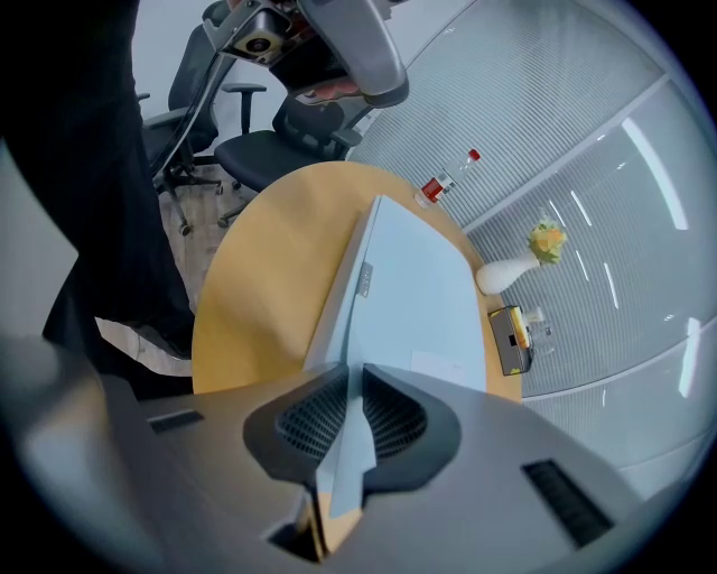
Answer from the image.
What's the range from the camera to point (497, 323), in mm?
414 millimeters.
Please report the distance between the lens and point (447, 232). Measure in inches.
20.8 inches.
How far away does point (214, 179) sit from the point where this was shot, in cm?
86.6 centimeters.
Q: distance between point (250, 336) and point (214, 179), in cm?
140.1 centimeters.
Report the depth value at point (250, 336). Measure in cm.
12.9 centimeters.
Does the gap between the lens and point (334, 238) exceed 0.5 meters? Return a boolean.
False
